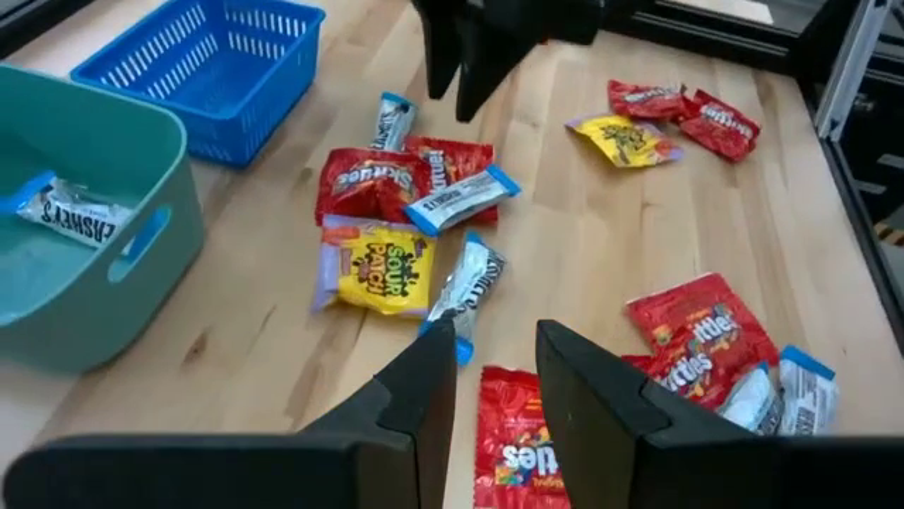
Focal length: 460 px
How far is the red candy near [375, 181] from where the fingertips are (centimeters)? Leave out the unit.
22.6
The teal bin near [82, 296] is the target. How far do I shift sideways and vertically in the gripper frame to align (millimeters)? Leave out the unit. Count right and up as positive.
(-171, -26)
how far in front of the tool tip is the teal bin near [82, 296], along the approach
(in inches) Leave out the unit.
3.2
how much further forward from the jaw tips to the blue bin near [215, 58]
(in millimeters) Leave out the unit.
335
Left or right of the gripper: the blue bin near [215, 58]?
left
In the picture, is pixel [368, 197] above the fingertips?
yes
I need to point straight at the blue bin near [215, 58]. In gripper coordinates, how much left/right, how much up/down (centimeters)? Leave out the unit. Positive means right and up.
(-22.2, 8.5)
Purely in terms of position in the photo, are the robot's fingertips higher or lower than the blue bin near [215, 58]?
lower
